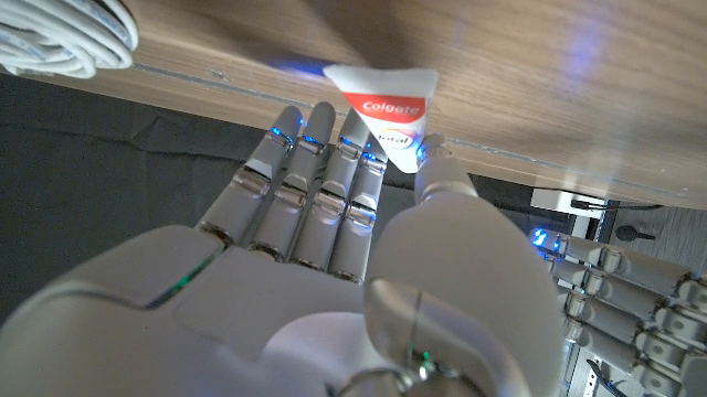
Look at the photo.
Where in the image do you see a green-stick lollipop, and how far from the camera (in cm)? I can't spot any green-stick lollipop.
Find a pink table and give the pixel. I can't see the pink table here.
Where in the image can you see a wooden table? (530, 77)
